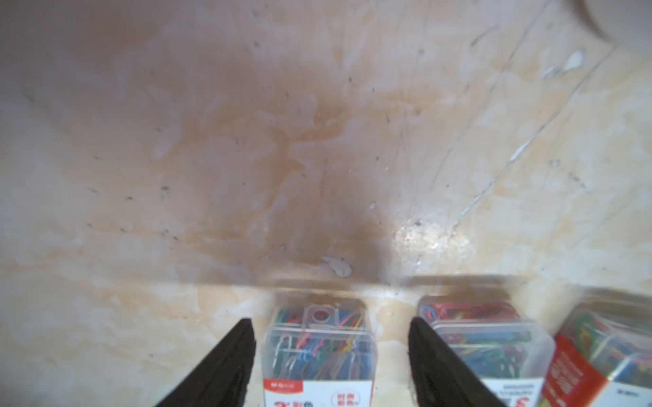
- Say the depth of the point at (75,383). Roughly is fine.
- ~139 mm
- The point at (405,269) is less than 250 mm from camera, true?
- yes
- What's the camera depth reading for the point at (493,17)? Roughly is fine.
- ~81 mm
